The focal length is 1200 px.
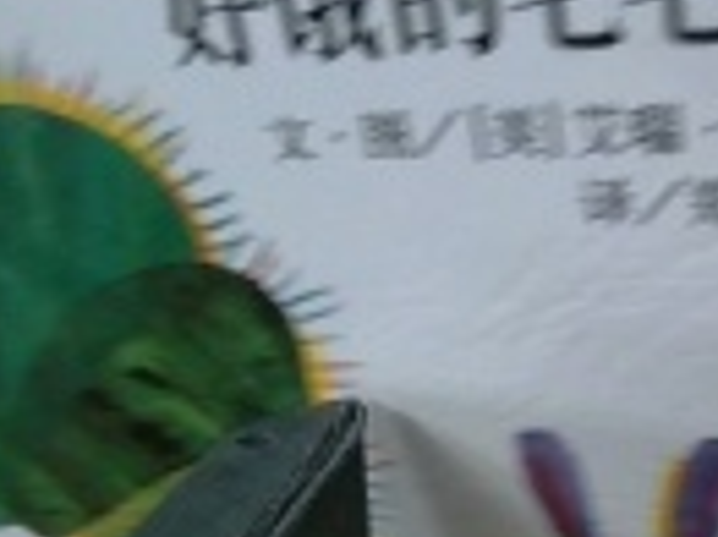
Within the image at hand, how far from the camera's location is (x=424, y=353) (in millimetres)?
94

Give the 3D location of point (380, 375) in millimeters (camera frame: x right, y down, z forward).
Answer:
(2, 8, 96)

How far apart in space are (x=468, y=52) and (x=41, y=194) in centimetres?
4.7

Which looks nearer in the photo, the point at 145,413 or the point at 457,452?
the point at 457,452

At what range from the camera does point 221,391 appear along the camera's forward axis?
0.354 ft

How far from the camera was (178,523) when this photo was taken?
0.078m

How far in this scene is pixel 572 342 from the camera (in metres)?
0.098

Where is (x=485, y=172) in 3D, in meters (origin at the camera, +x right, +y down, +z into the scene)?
(0.010, -0.008, 0.096)

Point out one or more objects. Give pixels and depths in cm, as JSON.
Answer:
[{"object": "cover", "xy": [534, 210], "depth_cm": 9.6}]

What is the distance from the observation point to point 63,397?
0.413 feet

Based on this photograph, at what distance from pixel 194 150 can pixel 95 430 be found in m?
0.030

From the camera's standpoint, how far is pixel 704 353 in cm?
9.2

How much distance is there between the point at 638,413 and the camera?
0.319 ft

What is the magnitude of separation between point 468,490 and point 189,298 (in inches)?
1.34

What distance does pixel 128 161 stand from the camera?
0.375ft

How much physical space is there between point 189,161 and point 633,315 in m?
0.041

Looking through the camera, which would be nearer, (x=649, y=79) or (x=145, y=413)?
(x=649, y=79)
